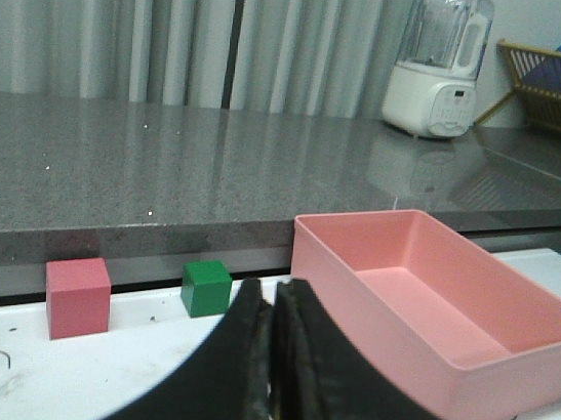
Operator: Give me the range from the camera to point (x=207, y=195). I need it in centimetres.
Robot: Estimated at 72.7 centimetres.
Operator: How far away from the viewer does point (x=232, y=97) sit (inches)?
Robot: Looks like 49.2 inches.
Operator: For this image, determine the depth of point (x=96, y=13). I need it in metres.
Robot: About 1.042 metres.
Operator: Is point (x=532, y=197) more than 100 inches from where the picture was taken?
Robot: No
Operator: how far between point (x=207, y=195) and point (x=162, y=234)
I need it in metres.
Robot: My estimate is 0.122 metres.
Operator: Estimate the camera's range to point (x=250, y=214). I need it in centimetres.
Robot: Close to 69.1 centimetres.
